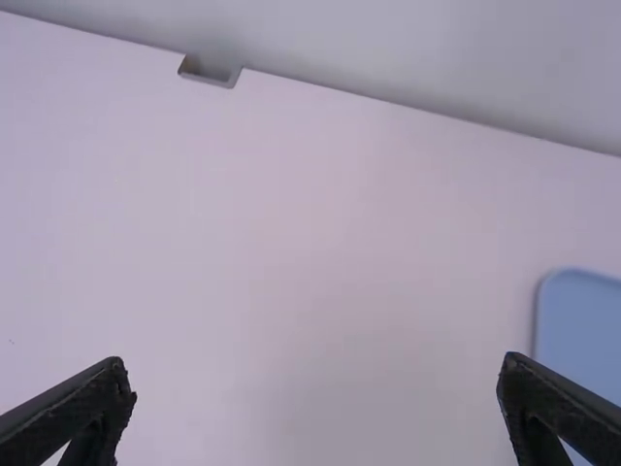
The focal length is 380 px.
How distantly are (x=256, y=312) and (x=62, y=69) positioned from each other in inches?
13.34

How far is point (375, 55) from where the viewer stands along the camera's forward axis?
0.38 m

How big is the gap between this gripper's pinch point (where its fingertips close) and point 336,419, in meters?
0.22

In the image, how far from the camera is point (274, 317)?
1.026ft

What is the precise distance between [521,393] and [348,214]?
272 mm

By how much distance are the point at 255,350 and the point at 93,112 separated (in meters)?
0.29

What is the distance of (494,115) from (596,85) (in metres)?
0.09

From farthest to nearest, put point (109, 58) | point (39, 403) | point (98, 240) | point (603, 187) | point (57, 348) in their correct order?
point (109, 58) > point (603, 187) > point (98, 240) > point (57, 348) > point (39, 403)

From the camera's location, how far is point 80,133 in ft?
1.22

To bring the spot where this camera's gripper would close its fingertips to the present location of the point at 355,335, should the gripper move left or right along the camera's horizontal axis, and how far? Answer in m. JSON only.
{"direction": "right", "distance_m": 0.035}

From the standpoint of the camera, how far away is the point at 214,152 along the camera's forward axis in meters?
0.37

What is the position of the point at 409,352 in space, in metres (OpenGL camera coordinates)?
(0.079, -0.093, -0.306)

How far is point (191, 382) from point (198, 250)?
0.11 meters

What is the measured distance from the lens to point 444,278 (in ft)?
1.08

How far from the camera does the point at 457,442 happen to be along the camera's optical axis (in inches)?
11.15

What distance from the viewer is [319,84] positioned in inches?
16.91

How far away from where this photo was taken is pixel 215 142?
37.4cm

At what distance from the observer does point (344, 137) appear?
382 mm

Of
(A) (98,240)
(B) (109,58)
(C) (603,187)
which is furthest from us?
(B) (109,58)

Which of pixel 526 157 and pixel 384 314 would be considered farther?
pixel 526 157

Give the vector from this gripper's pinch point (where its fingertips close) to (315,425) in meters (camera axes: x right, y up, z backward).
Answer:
(0.002, -0.106, -0.189)

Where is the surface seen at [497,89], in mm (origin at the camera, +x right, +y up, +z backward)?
(184, 147, -375)

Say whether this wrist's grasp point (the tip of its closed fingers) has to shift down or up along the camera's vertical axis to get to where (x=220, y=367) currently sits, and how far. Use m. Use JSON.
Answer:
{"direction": "down", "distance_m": 0.067}

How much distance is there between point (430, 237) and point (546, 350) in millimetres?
131

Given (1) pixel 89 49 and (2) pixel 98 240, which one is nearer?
(2) pixel 98 240

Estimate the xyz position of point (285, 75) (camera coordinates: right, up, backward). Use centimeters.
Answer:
(-3.0, 18.5, -43.3)

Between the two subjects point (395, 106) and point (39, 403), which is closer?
point (39, 403)
